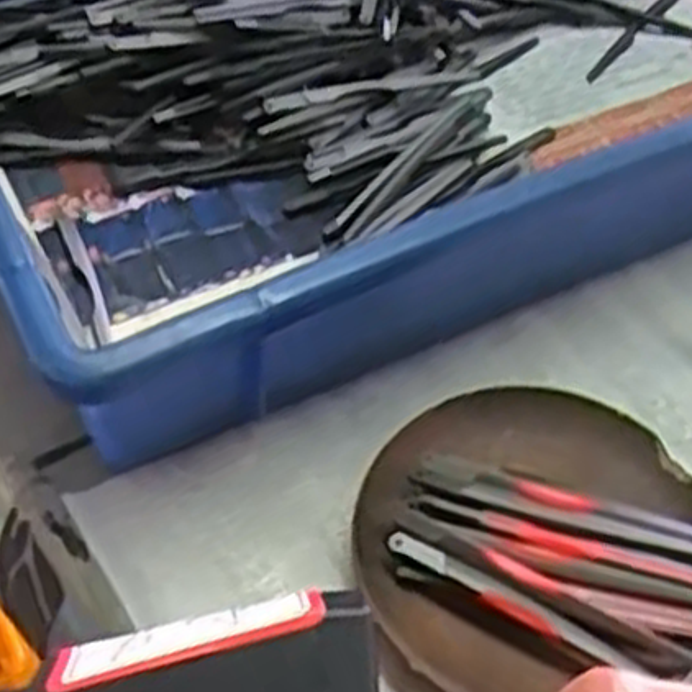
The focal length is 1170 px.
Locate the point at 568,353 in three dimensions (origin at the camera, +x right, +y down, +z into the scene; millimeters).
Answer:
(85, 3, 446)

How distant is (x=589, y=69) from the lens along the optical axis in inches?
21.92

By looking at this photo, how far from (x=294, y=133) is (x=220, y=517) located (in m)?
0.180

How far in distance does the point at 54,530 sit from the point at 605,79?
33.0 centimetres

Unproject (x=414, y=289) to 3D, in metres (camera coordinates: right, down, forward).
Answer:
(0.024, -0.020, 0.404)

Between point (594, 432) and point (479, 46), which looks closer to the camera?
point (594, 432)

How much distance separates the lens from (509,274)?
43.4 cm

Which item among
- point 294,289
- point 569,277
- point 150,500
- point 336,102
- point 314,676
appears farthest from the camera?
point 336,102

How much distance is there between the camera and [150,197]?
490mm

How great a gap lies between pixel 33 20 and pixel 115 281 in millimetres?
143

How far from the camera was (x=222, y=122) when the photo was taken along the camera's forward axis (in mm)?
505

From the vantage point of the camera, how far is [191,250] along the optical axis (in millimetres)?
470

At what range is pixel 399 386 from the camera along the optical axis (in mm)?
430

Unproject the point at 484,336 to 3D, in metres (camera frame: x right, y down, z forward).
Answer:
(0.054, -0.004, 0.451)

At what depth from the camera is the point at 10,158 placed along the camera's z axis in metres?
0.499

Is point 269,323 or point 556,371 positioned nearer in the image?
point 269,323

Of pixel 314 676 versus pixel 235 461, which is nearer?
pixel 314 676

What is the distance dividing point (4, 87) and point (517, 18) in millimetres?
248

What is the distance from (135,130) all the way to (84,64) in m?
0.035

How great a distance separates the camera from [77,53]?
496mm

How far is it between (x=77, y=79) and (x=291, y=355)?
0.185 metres

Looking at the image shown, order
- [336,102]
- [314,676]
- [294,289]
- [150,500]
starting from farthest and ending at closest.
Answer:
[336,102] → [150,500] → [294,289] → [314,676]

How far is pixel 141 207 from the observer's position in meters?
0.487
